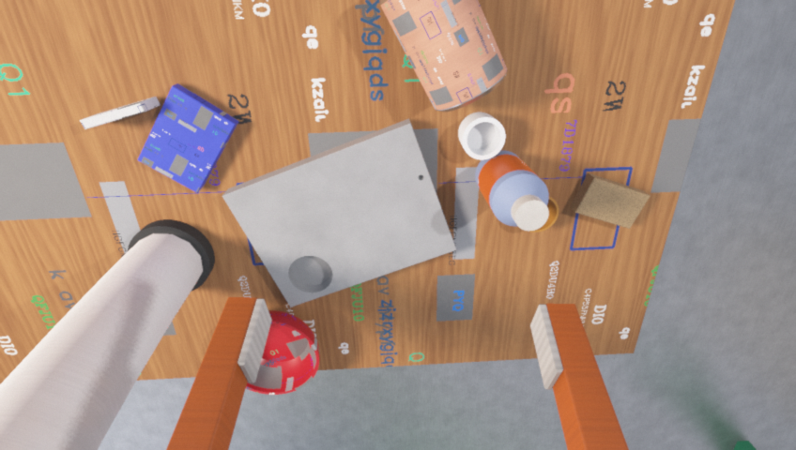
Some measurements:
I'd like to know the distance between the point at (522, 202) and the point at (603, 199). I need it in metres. 0.158
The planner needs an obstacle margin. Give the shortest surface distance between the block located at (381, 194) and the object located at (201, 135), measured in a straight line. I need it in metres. 0.023
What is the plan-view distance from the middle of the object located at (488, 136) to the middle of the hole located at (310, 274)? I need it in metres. 0.247
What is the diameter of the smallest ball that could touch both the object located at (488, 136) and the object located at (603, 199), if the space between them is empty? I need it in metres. 0.116
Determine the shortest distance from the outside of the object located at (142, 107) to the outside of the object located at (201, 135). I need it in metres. 0.006
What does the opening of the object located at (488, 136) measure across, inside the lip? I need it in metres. 0.034
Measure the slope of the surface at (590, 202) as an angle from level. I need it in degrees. 0
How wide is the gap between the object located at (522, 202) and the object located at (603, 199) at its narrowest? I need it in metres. 0.068
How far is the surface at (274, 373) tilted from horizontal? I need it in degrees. 61
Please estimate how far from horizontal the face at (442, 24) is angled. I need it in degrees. 3
